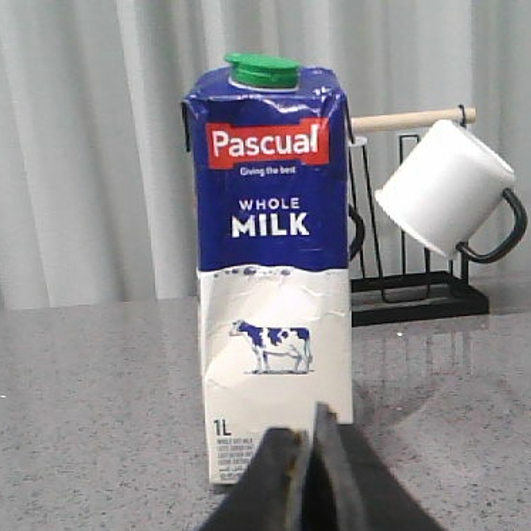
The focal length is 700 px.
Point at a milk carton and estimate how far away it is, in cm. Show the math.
Position in the image: (266, 117)
Opposite edges: (198, 270), (346, 266)
Size in the image = √((346 - 198)² + (270 - 266)²) = 148 px
Actual size ≈ 6.8 cm
Distance = focal length · actual size / size in the image = 700 · 6.8 / 148 = 32.2 cm
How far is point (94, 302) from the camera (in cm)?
77.7
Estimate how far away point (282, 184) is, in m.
0.317
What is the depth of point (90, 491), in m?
0.362
